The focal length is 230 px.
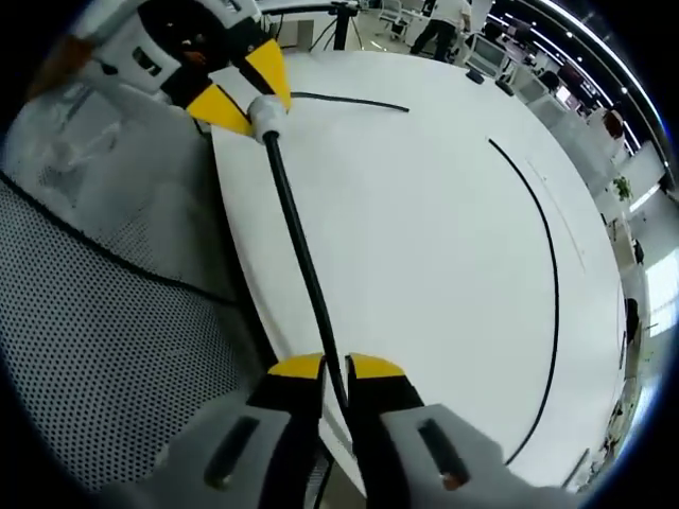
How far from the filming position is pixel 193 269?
158mm

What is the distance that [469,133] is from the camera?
310 millimetres

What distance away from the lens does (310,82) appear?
0.964ft

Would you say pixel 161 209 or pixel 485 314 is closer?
pixel 161 209

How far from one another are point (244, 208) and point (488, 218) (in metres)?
0.287

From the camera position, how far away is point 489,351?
184mm

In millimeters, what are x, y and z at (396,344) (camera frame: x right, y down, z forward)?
(47, 74, 177)

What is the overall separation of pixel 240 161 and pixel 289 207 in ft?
0.562

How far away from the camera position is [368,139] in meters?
0.254

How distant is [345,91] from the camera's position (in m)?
0.293

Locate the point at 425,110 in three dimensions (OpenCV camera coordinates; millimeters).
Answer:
(148, -254, 309)

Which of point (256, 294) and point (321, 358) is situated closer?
point (321, 358)

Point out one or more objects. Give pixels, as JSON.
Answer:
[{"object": "black cable", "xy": [297, 233]}]

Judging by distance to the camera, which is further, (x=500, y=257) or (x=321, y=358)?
(x=500, y=257)

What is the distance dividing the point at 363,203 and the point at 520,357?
0.871 ft

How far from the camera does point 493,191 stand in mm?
264

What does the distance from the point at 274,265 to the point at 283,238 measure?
2.7cm

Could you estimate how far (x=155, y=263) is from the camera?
12.3 centimetres
